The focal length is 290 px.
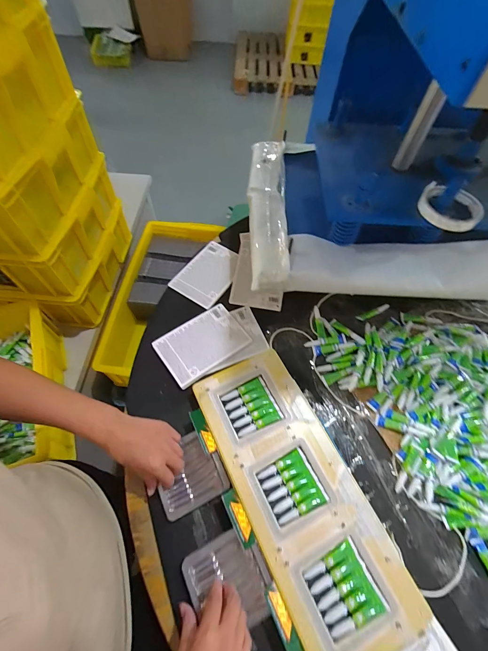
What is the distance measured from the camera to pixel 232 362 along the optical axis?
22.48 inches

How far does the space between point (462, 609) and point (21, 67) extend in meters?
1.052

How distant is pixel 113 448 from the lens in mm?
406

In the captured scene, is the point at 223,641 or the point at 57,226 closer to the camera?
the point at 223,641

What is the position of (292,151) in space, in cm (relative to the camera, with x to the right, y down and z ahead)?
(10.7, -38.4, 65.2)

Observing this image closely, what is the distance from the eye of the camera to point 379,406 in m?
0.536

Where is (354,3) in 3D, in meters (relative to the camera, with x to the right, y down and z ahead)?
(0.290, -0.843, 0.772)

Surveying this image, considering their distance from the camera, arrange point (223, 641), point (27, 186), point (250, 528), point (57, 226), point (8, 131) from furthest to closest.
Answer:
point (57, 226), point (27, 186), point (8, 131), point (250, 528), point (223, 641)

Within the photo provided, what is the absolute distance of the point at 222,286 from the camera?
0.666 m

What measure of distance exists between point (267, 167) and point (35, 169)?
447mm

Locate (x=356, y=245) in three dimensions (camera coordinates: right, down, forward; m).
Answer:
(0.198, -0.141, 0.521)

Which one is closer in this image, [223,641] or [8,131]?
[223,641]

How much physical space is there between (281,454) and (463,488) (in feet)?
0.966

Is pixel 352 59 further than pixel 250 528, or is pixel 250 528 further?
pixel 352 59

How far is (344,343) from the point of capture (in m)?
0.594

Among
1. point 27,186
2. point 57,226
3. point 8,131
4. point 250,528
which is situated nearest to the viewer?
point 250,528

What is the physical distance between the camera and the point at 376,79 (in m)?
0.709

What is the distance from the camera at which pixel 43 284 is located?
691 mm

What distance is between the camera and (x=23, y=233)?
54.1cm

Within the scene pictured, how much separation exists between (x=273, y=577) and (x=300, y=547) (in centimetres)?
5.1

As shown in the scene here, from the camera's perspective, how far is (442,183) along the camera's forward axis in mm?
482

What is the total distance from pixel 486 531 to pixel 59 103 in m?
1.055

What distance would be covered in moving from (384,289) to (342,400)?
0.215 meters
